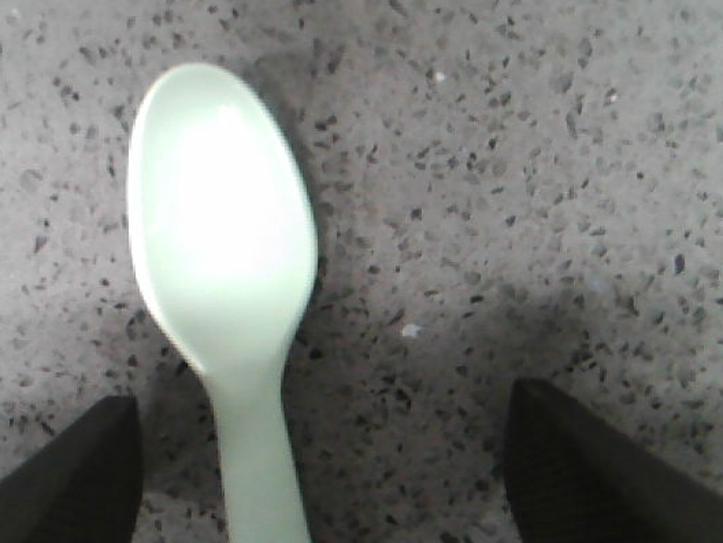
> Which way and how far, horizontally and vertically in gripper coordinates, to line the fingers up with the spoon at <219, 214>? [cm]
left 1.8; up 3.7
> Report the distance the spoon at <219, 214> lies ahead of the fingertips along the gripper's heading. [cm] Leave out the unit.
1.2
